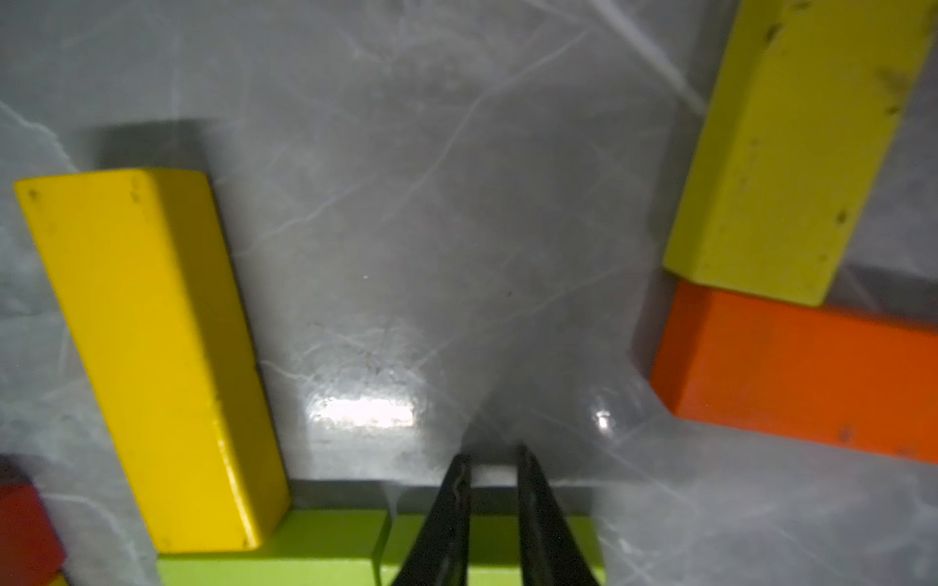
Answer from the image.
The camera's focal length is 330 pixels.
Along the gripper's own axes, the green block seen at (x=324, y=548) is offset from the fingertips by 4.3 cm left, 1.3 cm down and 1.1 cm back.
The up/down move of the end effector in its own frame that lines it up with the yellow block seen at (x=125, y=228) is 6.7 cm up.
Compared with the fingertips, the yellow block seen at (x=125, y=228) sits off to the side by 7.5 cm left.
Distance from the claw tips to the orange bar seen at (x=825, y=375) is estimated at 8.7 cm.
